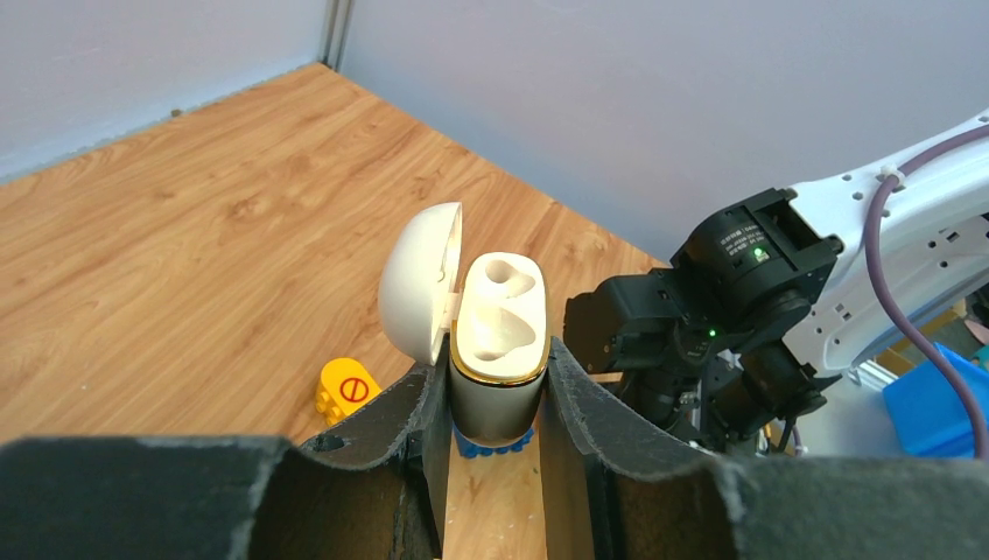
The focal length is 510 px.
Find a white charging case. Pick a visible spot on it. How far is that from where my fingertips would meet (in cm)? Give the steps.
Where the fingertips would meet: at (498, 343), depth ≈ 14.9 cm
White charging case: at (492, 315), depth ≈ 11.8 cm
Forward = object depth − fingertip depth = 11.8 − 14.9 = -3.1 cm
Right of the fingertips ≈ -0.1 cm
Down from the fingertips ≈ -1.0 cm
Total distance = √(forward² + right² + down²) = √((-3.1)² + (-0.1)² + (-1.0)²) = 3.3 cm
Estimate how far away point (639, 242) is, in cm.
87.5
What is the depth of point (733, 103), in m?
0.710
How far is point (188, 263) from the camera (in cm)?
47.2
